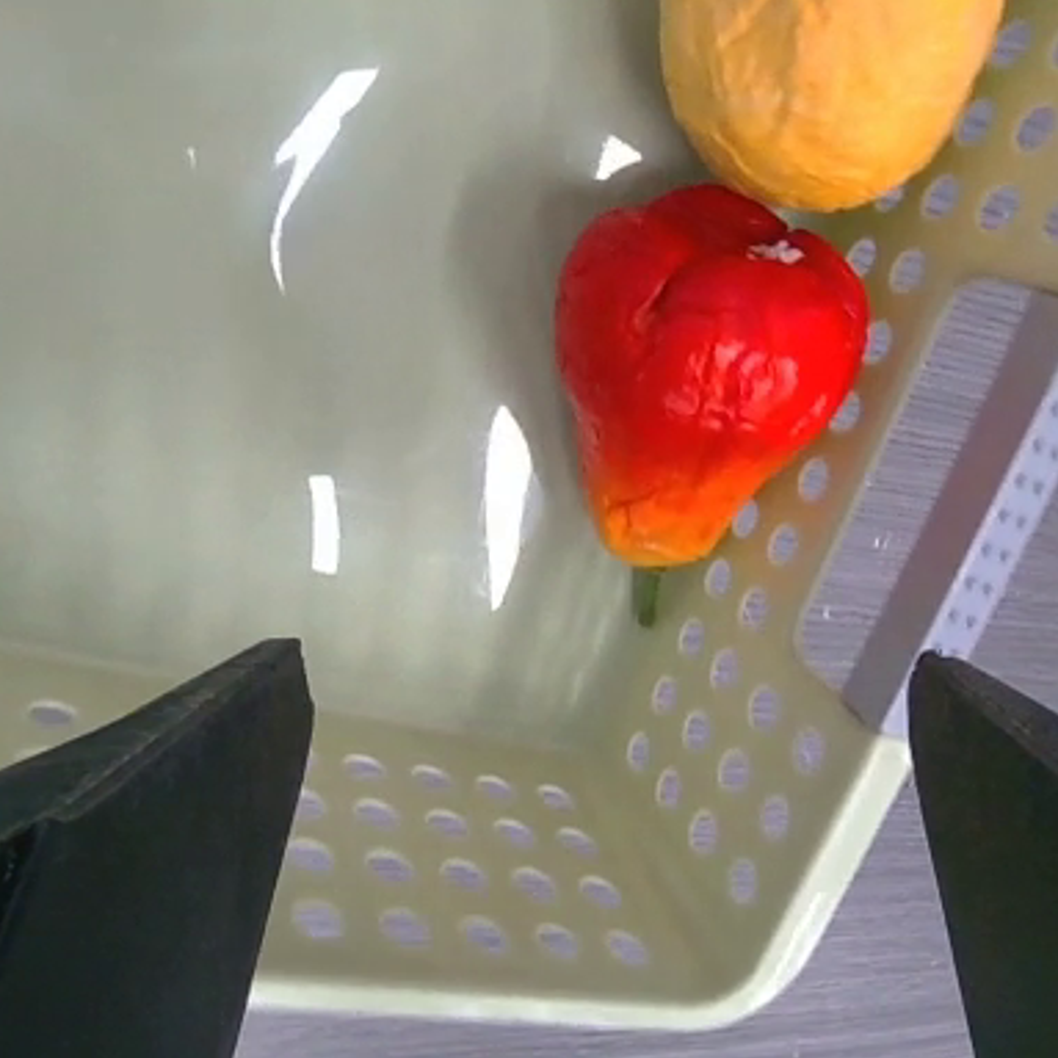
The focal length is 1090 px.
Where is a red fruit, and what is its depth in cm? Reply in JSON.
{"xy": [705, 360], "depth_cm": 18.2}
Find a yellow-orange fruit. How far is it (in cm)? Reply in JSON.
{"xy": [830, 29], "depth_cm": 16.5}
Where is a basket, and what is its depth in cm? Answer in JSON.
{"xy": [153, 429], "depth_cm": 20.5}
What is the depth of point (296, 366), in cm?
21.0
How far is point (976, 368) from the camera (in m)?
0.187
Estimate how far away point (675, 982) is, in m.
0.199
